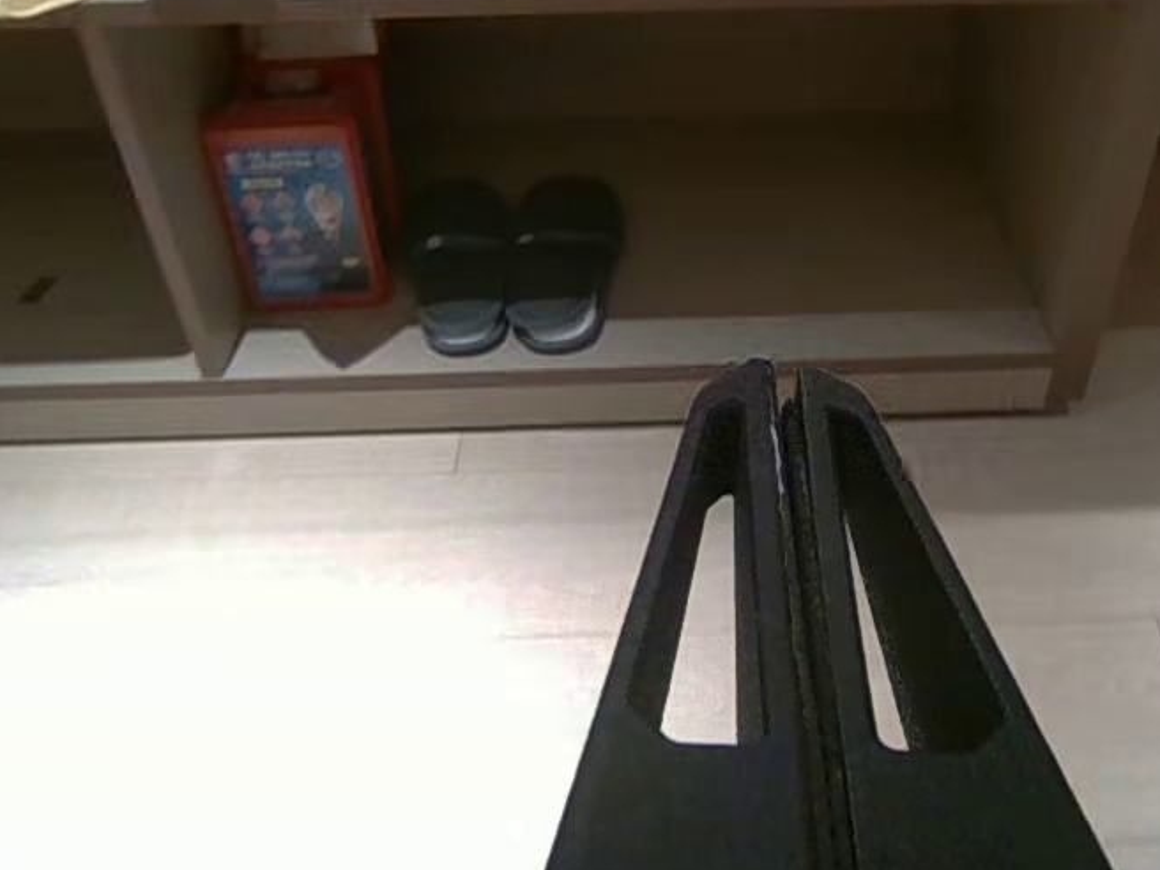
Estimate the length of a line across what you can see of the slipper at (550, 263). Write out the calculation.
Real size ≈ 10.0 cm
Edge pixels: (511, 258), (611, 272)
Size in the image = sqrt((611 - 511)^2 + (272 - 258)^2) = 101 px
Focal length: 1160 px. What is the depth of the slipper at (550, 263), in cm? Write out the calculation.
Depth = focal length * real size / size in the image = 1160 * 10.0 / 101 = 114.9 cm
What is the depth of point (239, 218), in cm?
106.7
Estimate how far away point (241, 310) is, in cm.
111.0
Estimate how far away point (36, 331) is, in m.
1.120
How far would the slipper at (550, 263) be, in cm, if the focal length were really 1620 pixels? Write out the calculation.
Depth = focal length * real size / size in the image = 1620 * 10.0 / 101 = 160.4 cm
